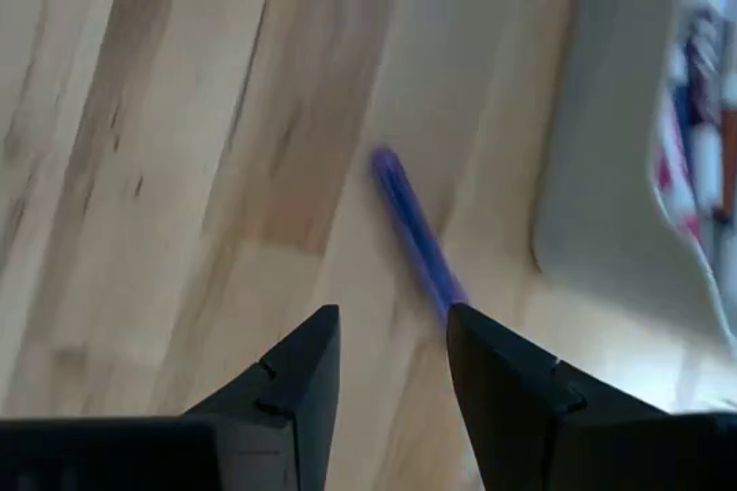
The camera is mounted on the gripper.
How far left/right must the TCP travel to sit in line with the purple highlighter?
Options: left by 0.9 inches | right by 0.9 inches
right by 0.9 inches
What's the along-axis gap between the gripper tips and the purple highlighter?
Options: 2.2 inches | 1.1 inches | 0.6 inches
2.2 inches
